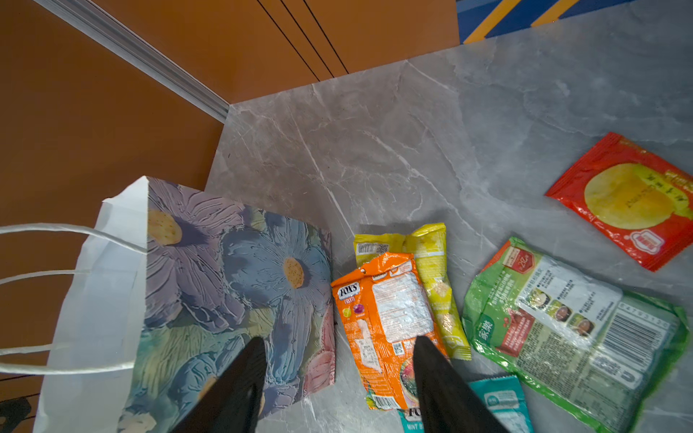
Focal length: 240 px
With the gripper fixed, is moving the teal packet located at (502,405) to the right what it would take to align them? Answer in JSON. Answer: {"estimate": false}
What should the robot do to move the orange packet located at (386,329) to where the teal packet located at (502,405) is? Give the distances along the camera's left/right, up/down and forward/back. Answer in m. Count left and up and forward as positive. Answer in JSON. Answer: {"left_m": -0.106, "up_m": -0.048, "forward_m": -0.045}
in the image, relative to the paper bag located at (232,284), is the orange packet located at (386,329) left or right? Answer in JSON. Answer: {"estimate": "right"}
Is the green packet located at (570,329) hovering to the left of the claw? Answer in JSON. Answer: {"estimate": false}
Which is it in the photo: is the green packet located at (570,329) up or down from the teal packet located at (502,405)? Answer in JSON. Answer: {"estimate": "up"}
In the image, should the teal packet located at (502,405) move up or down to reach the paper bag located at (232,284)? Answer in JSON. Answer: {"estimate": "up"}
